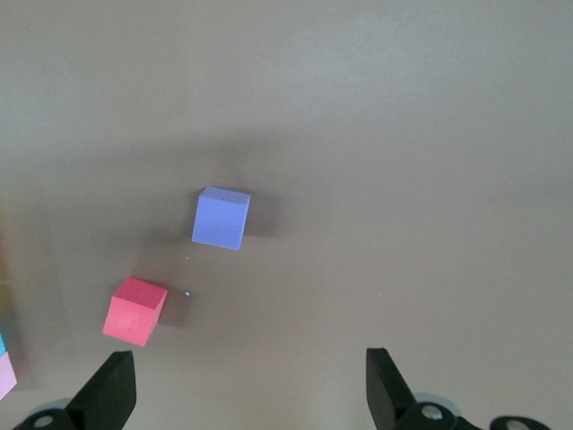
Q1. The spot at pixel (384, 212) is how far from the camera? Report lengths in cm.
A1. 54.1 cm

Q2. how far apart the spot at pixel (320, 126) and the spot at pixel (384, 212)
Report lengths in cm.
A2. 14.7 cm

Q3. How far is it from the spot at pixel (379, 223) over to the spot at pixel (503, 193)? Report lengths in cm.
A3. 16.9 cm

Q4. What is the distance between the camera and the spot at pixel (320, 126)? Report lengths in cm.
A4. 50.9 cm

Q5. i need the depth for the spot at pixel (58, 394)
Report lengths in cm.
A5. 62.7 cm

